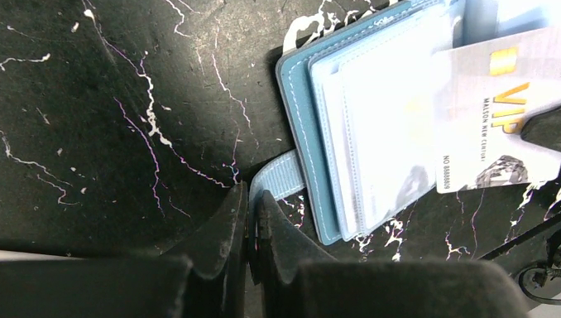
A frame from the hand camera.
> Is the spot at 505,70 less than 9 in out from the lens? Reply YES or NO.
YES
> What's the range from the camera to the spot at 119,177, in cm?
Roughly 12.4 cm.
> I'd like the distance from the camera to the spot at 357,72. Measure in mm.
That's 130 mm.
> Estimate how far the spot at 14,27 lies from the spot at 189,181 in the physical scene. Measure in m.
Roughly 0.074 m in a straight line.
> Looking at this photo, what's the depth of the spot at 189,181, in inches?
Approximately 5.4 in.
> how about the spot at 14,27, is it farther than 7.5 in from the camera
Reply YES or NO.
NO
